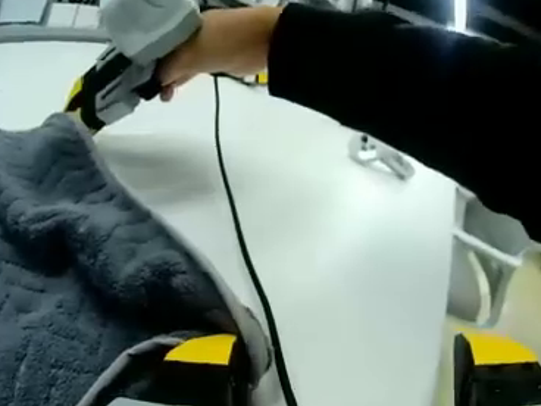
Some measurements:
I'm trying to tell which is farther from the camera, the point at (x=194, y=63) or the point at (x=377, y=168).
the point at (x=377, y=168)
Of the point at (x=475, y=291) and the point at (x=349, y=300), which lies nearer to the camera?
the point at (x=349, y=300)
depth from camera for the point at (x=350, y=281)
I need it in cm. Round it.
23 cm
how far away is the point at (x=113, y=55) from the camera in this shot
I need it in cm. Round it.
24 cm
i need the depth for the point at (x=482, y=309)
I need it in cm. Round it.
68 cm
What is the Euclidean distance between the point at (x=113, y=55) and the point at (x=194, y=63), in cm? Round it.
9 cm
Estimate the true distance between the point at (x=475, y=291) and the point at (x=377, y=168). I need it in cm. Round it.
55 cm
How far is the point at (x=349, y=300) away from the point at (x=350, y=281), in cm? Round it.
2 cm
